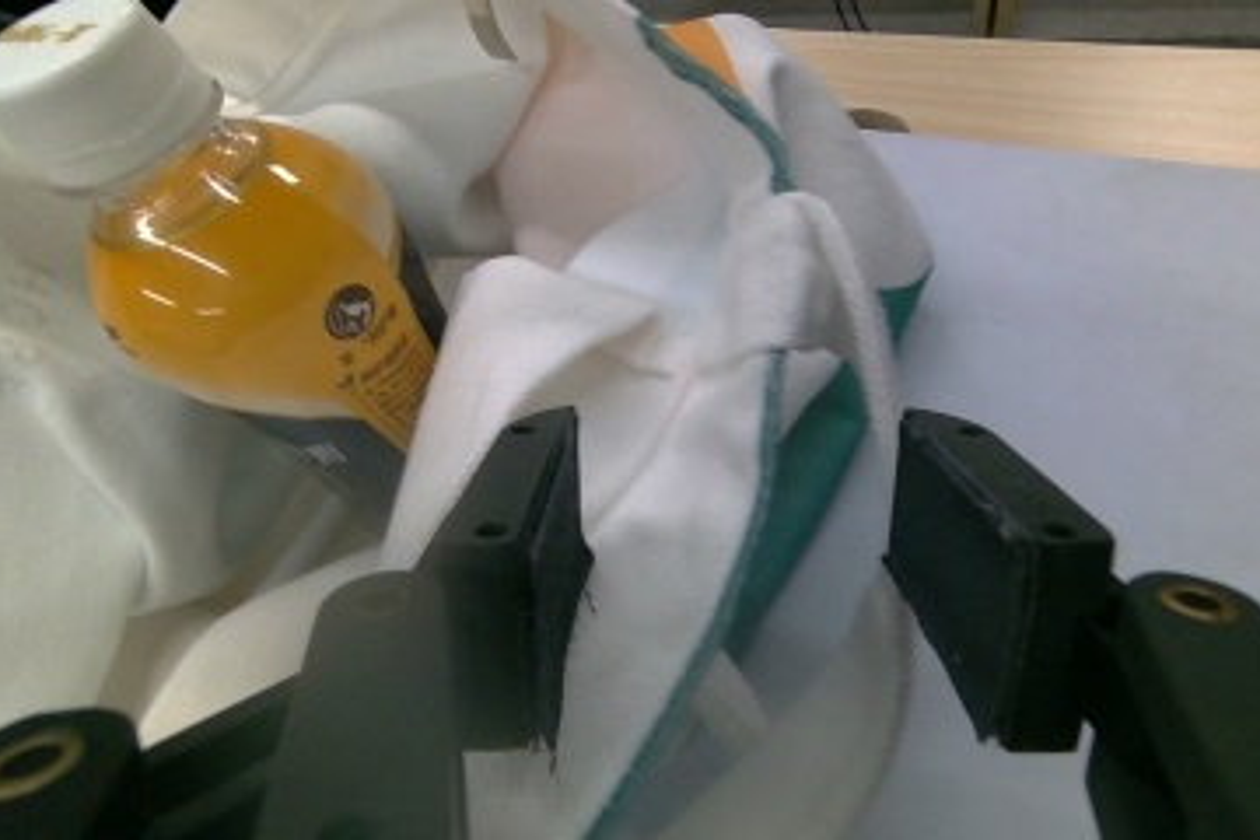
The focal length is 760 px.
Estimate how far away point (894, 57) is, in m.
0.368
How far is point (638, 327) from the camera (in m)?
0.161
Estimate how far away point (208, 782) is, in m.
0.063
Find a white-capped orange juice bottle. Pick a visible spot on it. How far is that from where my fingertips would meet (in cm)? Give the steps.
Where the fingertips would meet: pixel (731, 463), depth ≈ 11.2 cm
White-capped orange juice bottle: pixel (257, 271), depth ≈ 13.6 cm
Ahead = object depth - fingertip depth = 13.6 - 11.2 = 2.4 cm
Right of the fingertips ≈ -8.3 cm
Down from the fingertips ≈ -3.3 cm
Distance = √(ahead² + right² + down²) = √(2.4² + (-8.3)² + (-3.3)²) = 9.2 cm
